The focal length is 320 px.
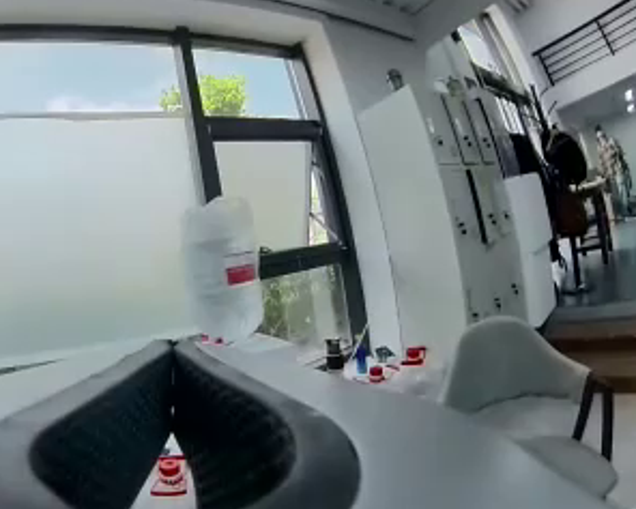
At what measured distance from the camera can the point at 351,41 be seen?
83.29 inches

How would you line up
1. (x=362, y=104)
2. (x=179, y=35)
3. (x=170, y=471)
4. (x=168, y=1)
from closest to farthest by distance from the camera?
1. (x=170, y=471)
2. (x=168, y=1)
3. (x=179, y=35)
4. (x=362, y=104)

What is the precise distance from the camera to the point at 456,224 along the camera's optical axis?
1727 millimetres

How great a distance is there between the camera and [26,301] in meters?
1.061

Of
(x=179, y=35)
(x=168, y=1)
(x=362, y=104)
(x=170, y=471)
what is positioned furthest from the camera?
(x=362, y=104)

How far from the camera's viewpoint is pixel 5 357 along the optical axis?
0.991m

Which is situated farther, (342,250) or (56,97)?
(342,250)

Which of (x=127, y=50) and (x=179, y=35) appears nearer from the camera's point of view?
(x=127, y=50)

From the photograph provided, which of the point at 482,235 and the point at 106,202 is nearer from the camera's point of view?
the point at 106,202

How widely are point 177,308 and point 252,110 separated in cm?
131.7

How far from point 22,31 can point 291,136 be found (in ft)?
5.712

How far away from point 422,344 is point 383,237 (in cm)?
62.6

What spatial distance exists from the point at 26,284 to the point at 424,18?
352.1 centimetres

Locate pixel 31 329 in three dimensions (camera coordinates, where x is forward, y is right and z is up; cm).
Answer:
(107.2, -120.0, -41.0)

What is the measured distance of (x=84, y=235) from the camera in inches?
48.72

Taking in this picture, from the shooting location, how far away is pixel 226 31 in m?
1.716

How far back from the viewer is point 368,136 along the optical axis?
1.934 metres

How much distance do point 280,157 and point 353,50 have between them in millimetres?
963

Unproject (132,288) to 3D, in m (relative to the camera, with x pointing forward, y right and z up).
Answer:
(1.385, -0.852, -0.197)

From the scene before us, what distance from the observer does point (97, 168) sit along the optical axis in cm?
127.6

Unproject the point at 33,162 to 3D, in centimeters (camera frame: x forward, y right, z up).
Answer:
(106.5, -128.7, 39.2)

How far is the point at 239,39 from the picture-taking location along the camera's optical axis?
1849 mm

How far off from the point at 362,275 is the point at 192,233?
1364 mm
